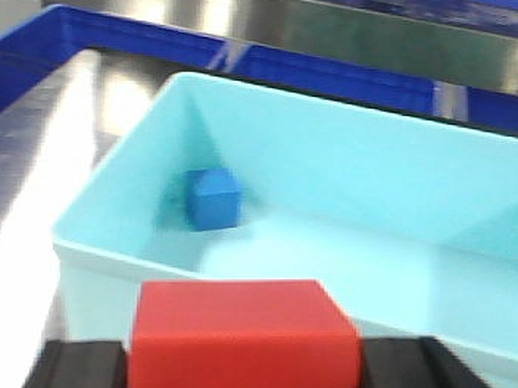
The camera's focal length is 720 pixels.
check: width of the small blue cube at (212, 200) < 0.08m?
Yes.
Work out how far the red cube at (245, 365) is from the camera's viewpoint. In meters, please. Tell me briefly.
The camera is 0.105m from the red cube at (245, 365).
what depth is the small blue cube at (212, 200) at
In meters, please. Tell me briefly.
Roughly 0.537m from the viewpoint.
